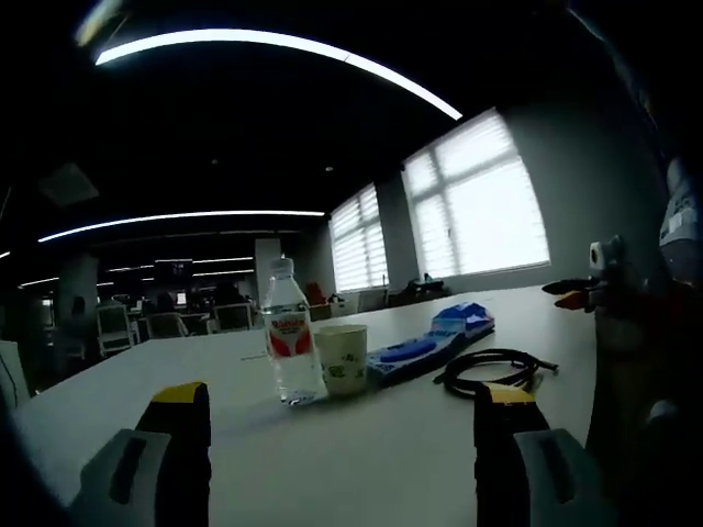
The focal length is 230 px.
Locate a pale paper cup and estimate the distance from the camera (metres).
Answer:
(343, 360), 0.264 metres

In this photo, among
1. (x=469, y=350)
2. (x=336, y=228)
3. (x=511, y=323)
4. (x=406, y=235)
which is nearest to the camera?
(x=469, y=350)

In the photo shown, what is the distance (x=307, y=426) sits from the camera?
19.2 centimetres

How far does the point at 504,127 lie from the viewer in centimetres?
187.7

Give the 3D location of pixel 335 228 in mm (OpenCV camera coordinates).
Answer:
(-293, -1053, 5186)

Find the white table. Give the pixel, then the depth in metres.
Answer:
(330, 434), 0.177 metres

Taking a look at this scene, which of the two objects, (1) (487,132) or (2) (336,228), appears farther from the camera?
(2) (336,228)

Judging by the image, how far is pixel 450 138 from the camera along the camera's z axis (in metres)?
2.600

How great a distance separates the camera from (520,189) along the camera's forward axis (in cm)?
192.6

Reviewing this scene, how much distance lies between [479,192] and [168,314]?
12.977 ft

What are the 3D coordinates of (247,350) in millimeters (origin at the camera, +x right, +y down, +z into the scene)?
(-259, 194, 535)

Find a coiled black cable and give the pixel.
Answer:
(494, 368)

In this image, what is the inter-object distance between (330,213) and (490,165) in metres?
3.758

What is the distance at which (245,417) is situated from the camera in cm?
20.4

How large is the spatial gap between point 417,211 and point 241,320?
9.410ft

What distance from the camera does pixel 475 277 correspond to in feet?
8.401

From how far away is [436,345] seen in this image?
0.365m

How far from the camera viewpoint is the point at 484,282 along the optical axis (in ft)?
8.011

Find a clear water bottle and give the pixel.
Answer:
(289, 335)

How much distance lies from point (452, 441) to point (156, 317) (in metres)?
2.941

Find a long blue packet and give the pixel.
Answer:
(434, 339)
